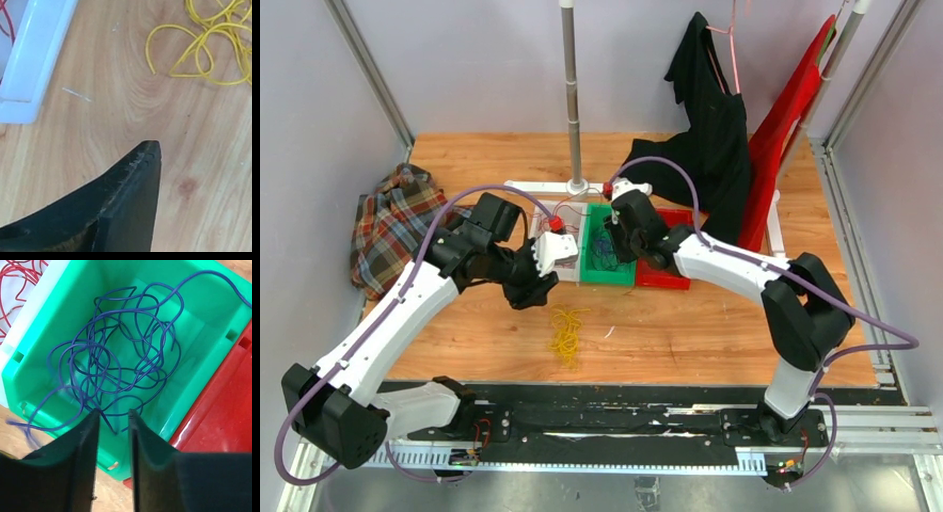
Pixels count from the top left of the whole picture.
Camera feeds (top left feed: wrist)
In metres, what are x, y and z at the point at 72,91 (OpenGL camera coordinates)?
(-0.036, 0.025, -0.327)

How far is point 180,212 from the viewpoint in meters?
0.334

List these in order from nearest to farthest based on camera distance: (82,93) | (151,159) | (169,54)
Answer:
(151,159) < (169,54) < (82,93)

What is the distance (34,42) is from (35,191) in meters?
0.124

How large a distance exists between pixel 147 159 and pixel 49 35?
0.176 metres

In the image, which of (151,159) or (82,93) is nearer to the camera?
(151,159)

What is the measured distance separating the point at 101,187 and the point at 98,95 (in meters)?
0.220

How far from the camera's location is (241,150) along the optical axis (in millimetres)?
312

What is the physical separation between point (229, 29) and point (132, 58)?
0.232 ft

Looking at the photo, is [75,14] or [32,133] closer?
[75,14]

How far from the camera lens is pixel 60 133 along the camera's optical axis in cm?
33.7

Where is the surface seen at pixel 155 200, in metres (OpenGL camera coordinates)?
(0.010, -0.024, -0.145)

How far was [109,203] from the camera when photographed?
0.316 ft

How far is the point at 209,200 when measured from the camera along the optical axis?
0.327 metres

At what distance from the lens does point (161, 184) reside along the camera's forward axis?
332 mm

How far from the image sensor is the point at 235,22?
0.951ft

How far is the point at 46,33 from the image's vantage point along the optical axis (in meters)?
0.282
